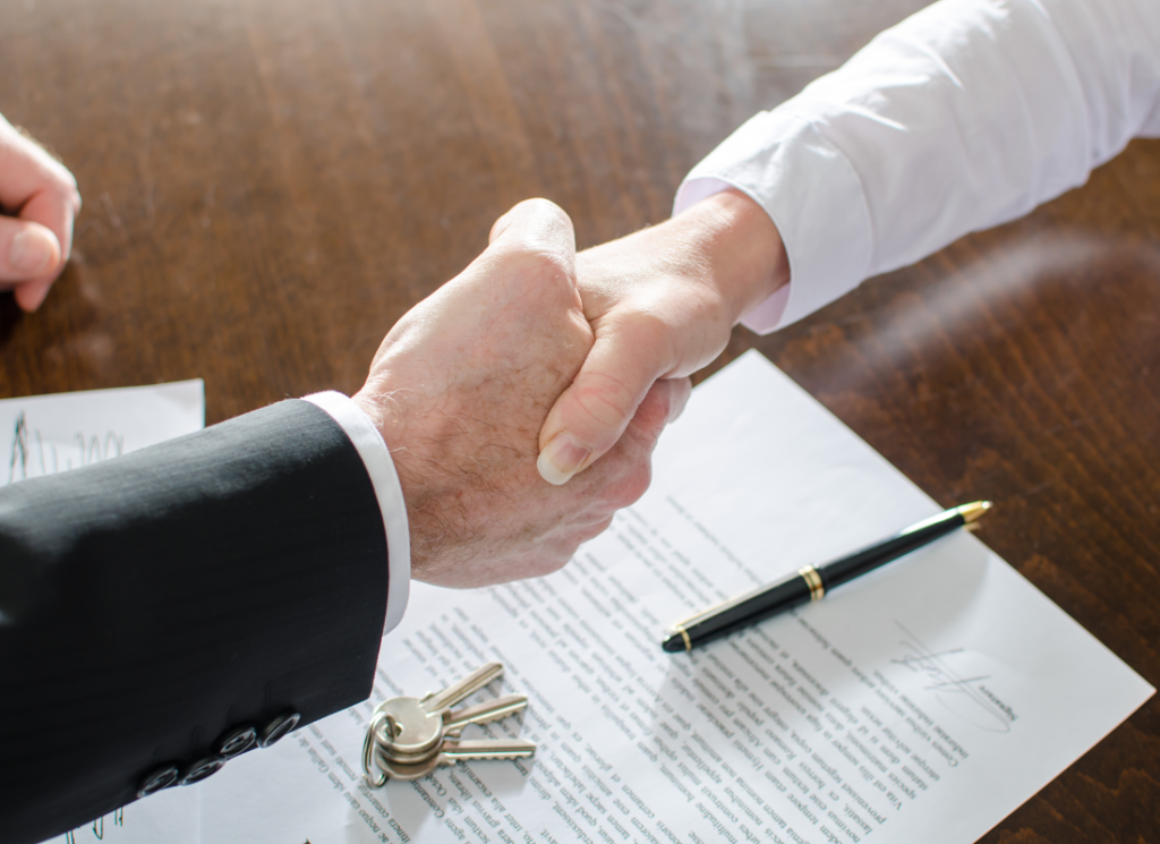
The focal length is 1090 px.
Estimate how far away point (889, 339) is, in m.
0.51
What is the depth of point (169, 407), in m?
0.47
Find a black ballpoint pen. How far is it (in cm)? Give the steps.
Pixel: (815, 580)
Opposite edges: (662, 645), (988, 505)
Apparent size = √((988 - 662)² + (645 - 505)²) = 355 px
Actual size ≈ 13.8 cm
Distance = focal length × actual size / apparent size = 1090 × 13.8 / 355 = 42.4 cm
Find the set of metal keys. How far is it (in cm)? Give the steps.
Pixel: (437, 731)
Opposite edges: (364, 755), (527, 702)
Apparent size = √((527 - 364)² + (755 - 702)²) = 171 px
Actual size ≈ 6.0 cm
Distance = focal length × actual size / apparent size = 1090 × 6.0 / 171 = 38.2 cm
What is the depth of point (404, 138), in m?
0.57
